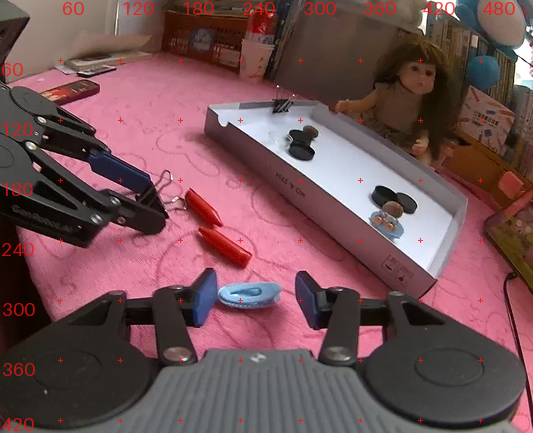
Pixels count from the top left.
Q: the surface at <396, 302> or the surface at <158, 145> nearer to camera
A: the surface at <396, 302>
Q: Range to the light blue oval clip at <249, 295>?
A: approximately 16 cm
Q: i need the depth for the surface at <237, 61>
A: approximately 63 cm
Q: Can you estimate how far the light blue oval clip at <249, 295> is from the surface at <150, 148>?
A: approximately 20 cm
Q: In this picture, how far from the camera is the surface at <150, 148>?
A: approximately 28 cm
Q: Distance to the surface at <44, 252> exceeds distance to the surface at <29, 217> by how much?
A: approximately 6 cm
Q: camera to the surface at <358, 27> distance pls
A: approximately 47 cm
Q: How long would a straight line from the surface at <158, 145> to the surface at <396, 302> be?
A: approximately 28 cm
